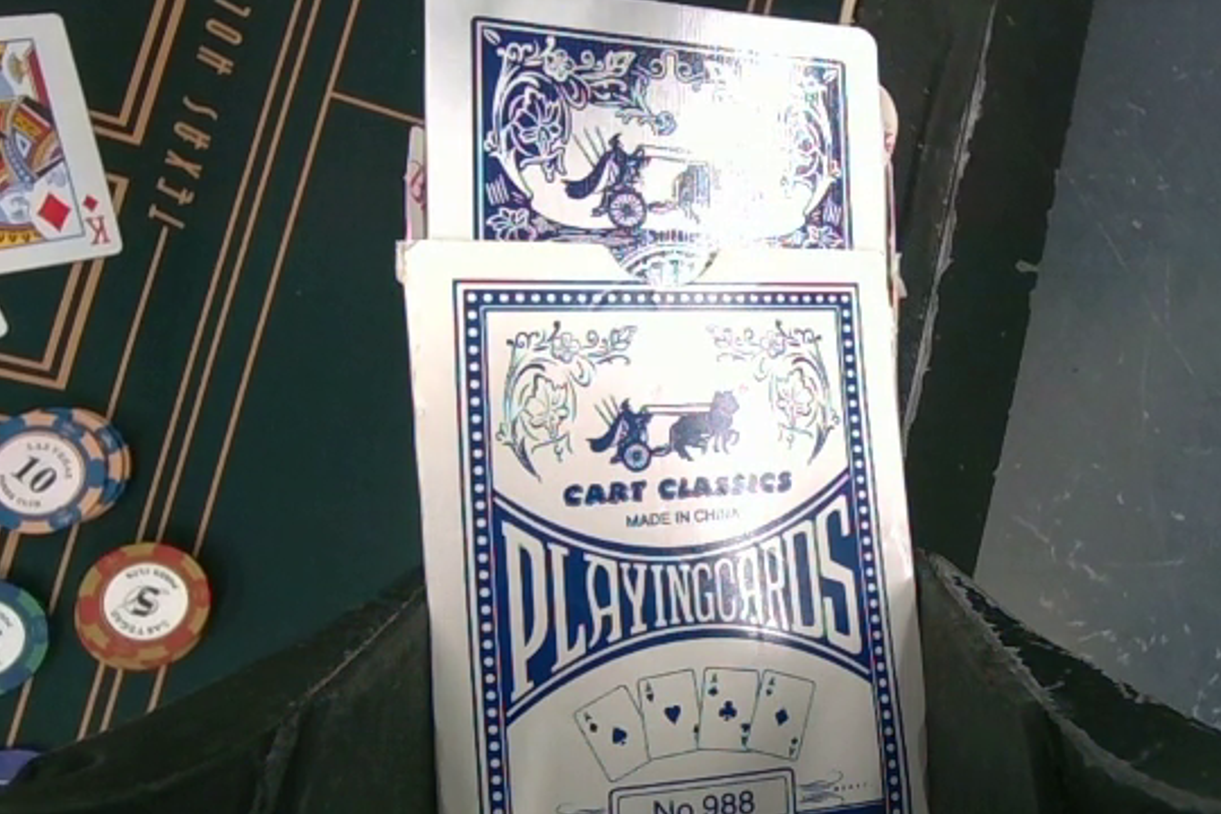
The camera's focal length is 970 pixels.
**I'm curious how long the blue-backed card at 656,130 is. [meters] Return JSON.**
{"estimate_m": 0.062}

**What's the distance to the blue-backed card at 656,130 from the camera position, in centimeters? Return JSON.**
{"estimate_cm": 12.8}

